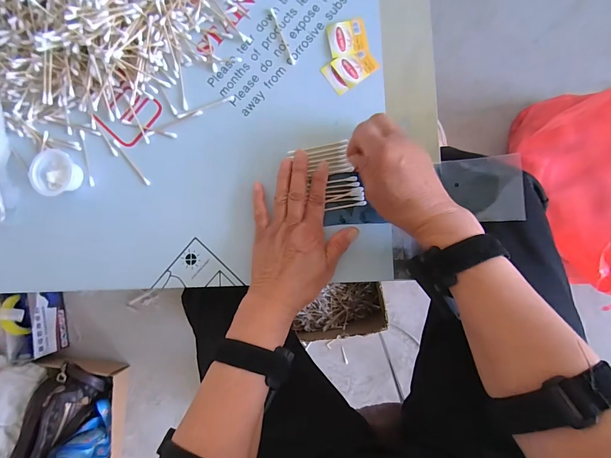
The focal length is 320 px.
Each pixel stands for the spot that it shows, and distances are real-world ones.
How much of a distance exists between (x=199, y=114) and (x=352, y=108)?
0.18 meters

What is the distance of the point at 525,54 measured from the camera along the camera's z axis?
2.547 feet

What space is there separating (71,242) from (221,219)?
8.16 inches

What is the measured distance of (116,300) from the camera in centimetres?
87.3

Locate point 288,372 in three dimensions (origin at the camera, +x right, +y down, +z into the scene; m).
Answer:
(-0.022, 0.190, 0.425)

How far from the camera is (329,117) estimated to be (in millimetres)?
376

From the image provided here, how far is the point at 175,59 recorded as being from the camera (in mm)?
388

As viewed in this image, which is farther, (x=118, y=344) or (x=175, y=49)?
(x=118, y=344)

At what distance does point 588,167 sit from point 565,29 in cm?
48.0

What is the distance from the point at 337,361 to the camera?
0.80 m

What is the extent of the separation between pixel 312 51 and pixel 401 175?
202mm

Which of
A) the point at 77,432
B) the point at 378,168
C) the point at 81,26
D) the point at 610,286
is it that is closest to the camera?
the point at 378,168

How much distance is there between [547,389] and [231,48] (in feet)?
1.45

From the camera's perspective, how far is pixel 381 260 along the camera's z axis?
1.198ft

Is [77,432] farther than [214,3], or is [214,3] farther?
[77,432]

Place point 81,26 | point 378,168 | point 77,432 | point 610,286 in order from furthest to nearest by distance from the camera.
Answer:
point 77,432 > point 610,286 > point 81,26 > point 378,168

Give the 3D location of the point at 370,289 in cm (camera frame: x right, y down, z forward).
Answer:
(15.0, 14.2, 74.8)

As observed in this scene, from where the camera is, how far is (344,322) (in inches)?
28.70

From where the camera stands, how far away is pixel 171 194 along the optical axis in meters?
0.39

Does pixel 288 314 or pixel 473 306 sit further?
pixel 288 314

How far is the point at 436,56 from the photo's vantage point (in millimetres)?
799

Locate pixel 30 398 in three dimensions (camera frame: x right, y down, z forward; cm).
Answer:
(-63.7, 39.3, 74.4)

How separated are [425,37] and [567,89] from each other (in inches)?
24.62
